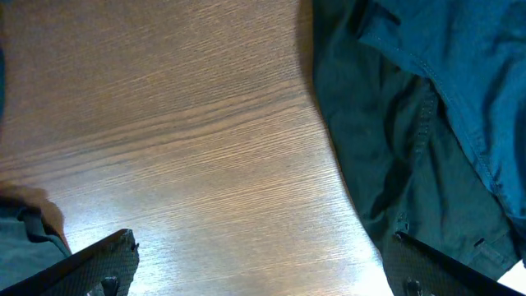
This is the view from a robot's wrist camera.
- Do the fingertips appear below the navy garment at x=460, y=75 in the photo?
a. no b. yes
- b
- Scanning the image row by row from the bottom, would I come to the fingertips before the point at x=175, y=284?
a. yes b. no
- b
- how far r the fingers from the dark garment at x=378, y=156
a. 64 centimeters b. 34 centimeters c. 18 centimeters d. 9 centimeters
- c
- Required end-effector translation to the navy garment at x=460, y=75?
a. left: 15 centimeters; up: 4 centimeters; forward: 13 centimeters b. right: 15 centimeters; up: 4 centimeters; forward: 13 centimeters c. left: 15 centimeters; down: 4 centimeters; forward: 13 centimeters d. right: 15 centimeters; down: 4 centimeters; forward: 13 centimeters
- b
